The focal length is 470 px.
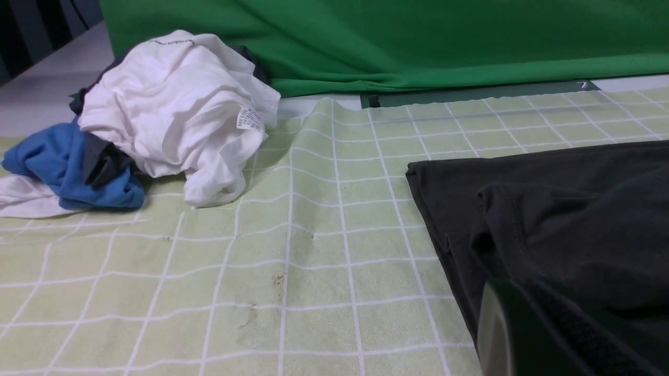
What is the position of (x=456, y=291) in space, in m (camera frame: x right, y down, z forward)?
(0.083, 0.067, 0.324)

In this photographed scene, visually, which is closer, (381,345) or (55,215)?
(381,345)

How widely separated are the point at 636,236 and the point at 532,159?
0.17 metres

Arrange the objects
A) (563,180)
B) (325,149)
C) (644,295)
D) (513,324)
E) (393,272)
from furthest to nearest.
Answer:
(325,149) → (563,180) → (393,272) → (644,295) → (513,324)

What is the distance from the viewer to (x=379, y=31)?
634 mm

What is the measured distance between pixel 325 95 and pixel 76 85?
41.0 cm

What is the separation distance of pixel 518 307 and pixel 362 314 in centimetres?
22.5

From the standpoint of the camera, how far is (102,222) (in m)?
0.43

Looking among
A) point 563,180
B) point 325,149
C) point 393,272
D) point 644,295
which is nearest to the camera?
point 644,295

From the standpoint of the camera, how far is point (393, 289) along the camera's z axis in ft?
1.09

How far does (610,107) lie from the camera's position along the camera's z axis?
556 mm

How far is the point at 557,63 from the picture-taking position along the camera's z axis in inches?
25.12

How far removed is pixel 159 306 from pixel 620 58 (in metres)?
0.64

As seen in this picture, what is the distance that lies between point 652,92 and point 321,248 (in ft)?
1.58

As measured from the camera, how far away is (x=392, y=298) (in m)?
0.33

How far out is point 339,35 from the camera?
25.08 inches

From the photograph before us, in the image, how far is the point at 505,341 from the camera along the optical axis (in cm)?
9.5

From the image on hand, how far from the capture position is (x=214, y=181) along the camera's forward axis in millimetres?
427

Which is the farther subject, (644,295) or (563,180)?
(563,180)

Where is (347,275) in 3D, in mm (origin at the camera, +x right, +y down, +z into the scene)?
(9, 61, 348)

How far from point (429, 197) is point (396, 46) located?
0.31 metres

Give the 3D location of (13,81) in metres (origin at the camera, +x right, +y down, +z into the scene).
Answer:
(-0.541, -0.189, 0.794)

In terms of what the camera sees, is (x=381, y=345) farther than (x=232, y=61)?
No
